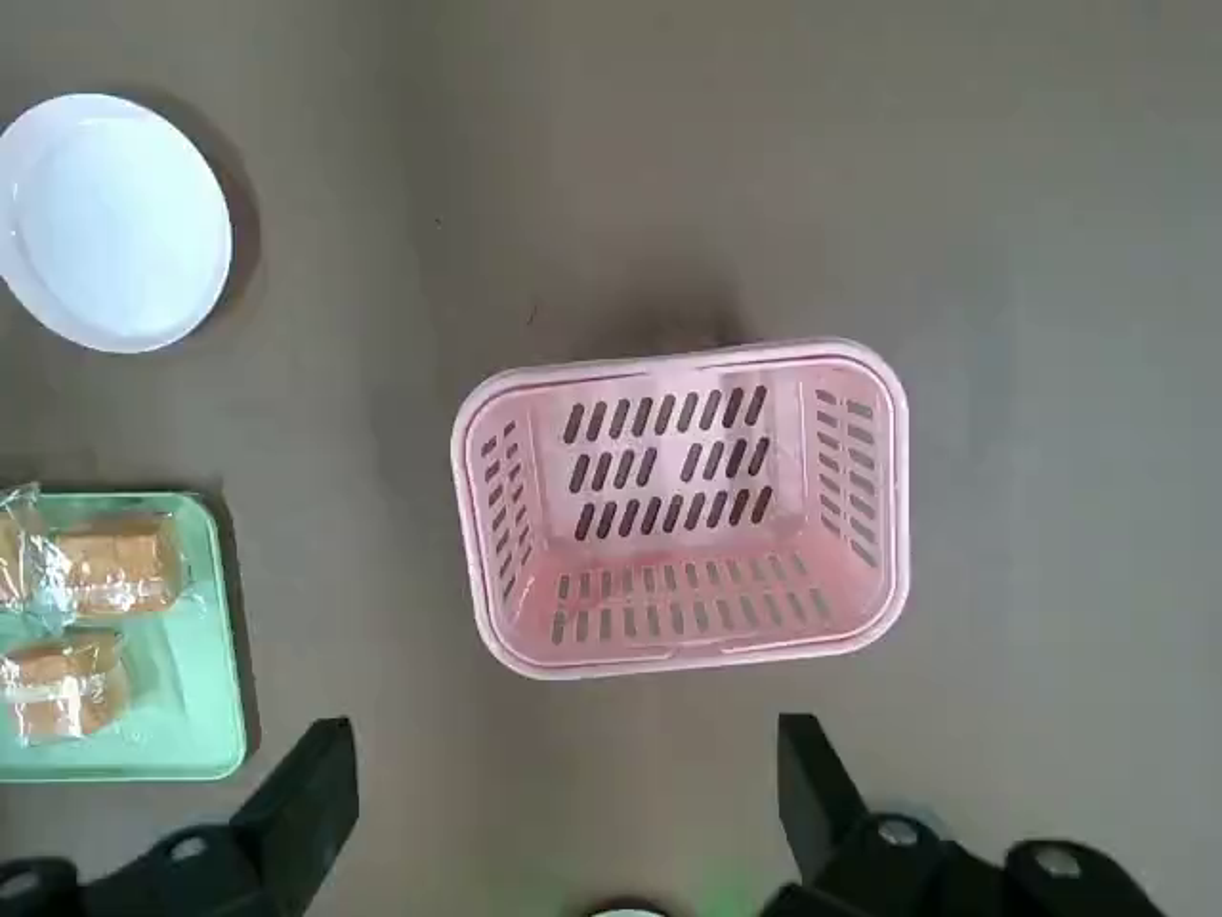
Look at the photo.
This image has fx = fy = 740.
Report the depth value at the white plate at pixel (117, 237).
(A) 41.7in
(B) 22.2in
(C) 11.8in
(B) 22.2in
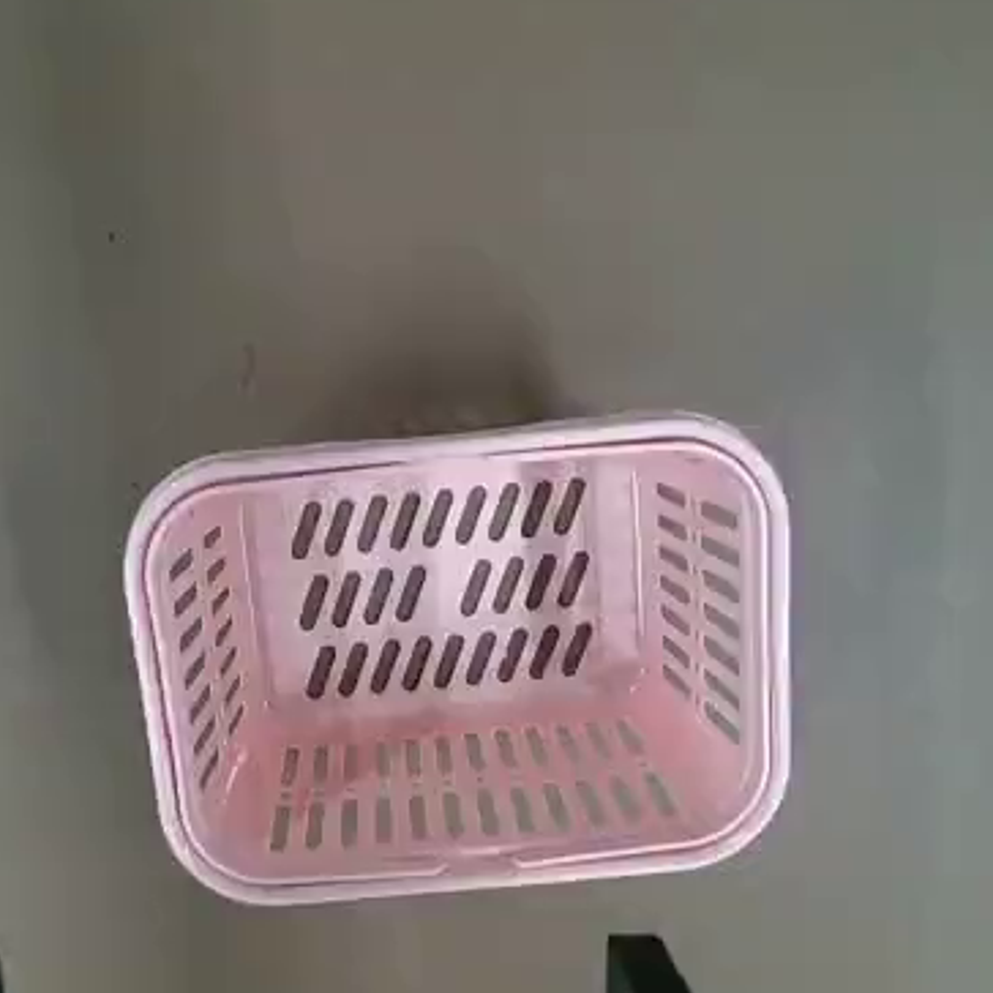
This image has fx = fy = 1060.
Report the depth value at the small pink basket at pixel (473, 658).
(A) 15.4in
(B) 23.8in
(B) 23.8in
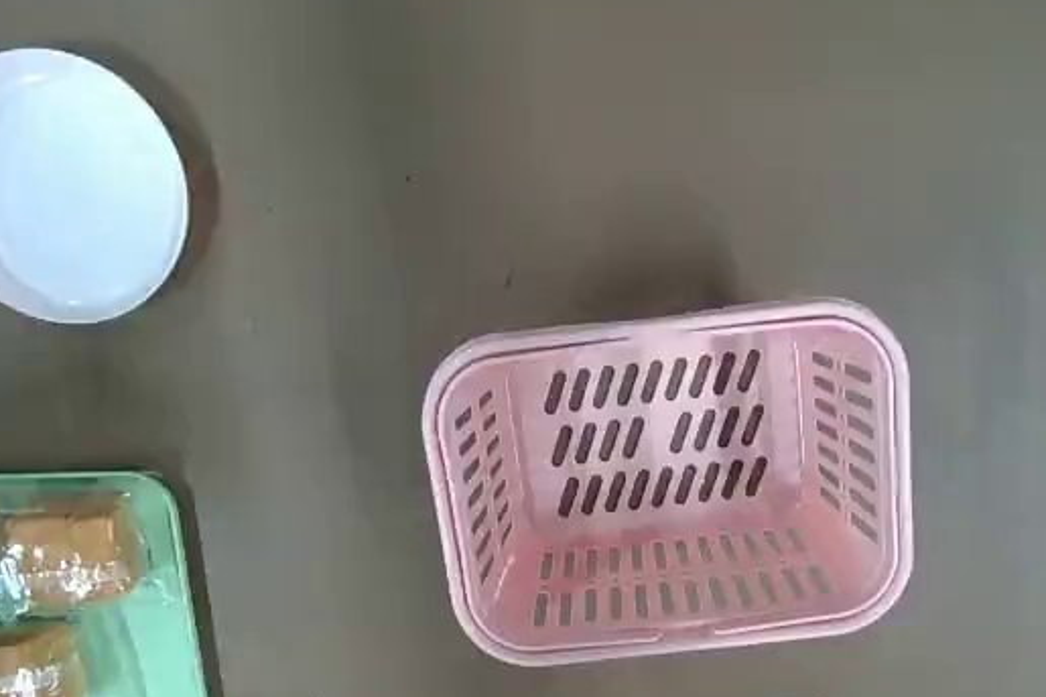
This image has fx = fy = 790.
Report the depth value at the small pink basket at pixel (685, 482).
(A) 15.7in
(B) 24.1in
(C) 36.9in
(B) 24.1in
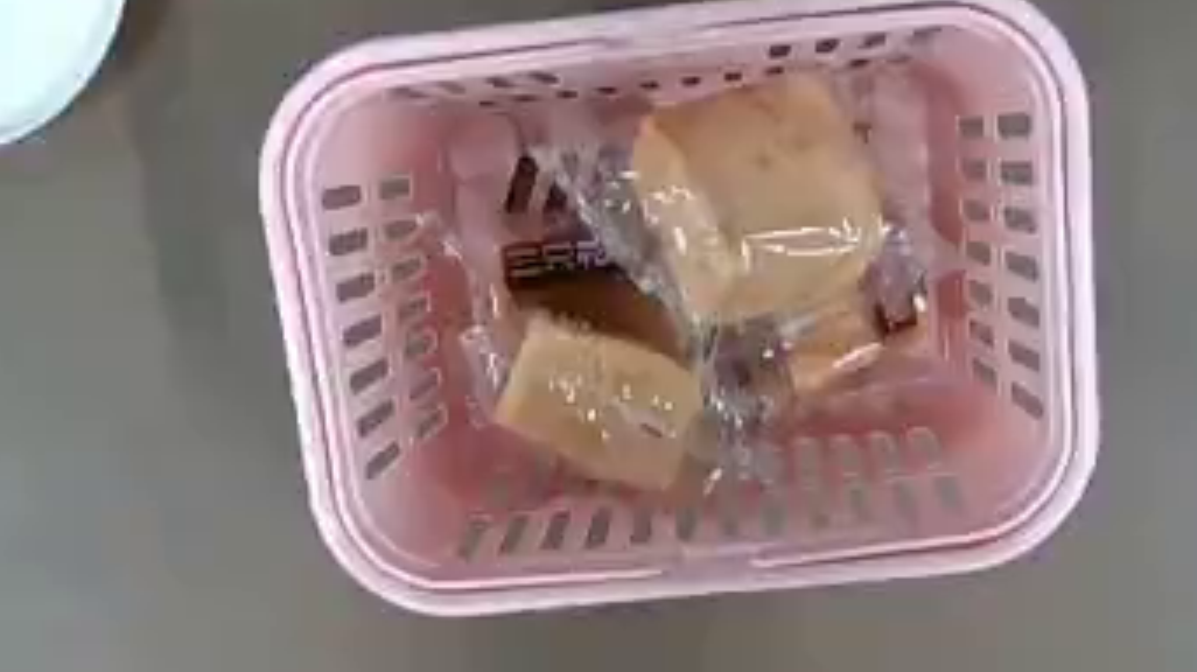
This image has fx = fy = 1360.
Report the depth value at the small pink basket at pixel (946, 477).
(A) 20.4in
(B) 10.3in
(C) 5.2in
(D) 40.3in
(A) 20.4in
